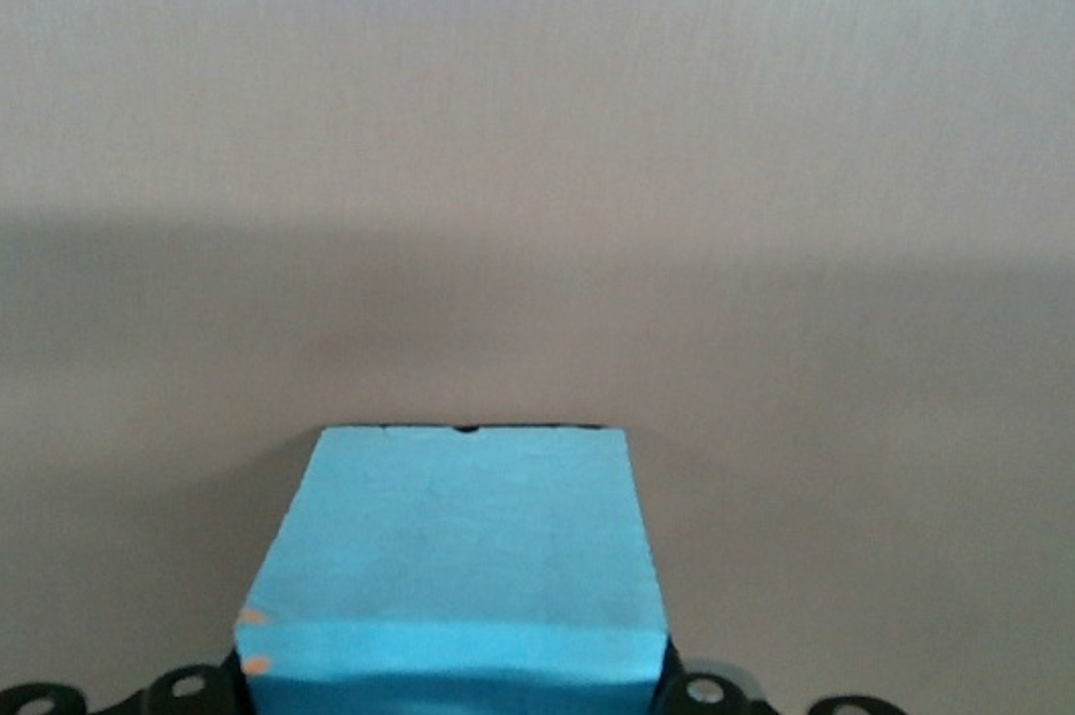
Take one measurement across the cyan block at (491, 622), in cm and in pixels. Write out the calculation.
Real size ≈ 6.0 cm
Endpoints: (239, 622), (665, 622)
Apparent size = 665 − 239 = 426 px
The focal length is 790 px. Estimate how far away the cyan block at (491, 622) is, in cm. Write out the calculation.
Depth = focal length × real size ÷ apparent size = 790 × 6.0 ÷ 426 = 11.1 cm
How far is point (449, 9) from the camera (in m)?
0.138
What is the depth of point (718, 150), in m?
0.147
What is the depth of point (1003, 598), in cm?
17.9
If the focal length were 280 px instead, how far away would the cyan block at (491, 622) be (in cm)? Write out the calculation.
Depth = focal length × real size ÷ apparent size = 280 × 6.0 ÷ 426 = 3.9 cm
